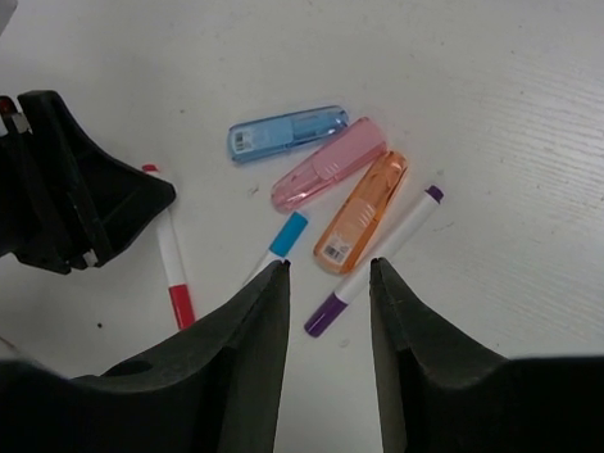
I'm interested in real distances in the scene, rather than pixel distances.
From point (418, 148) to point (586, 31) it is thirteen centimetres.
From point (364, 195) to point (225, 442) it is twenty-five centimetres.
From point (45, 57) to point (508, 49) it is thirty-seven centimetres.
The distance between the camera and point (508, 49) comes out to thirty-one centimetres.
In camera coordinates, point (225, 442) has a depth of eight centimetres.
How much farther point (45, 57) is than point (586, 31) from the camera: fourteen centimetres.
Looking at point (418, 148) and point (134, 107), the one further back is point (134, 107).
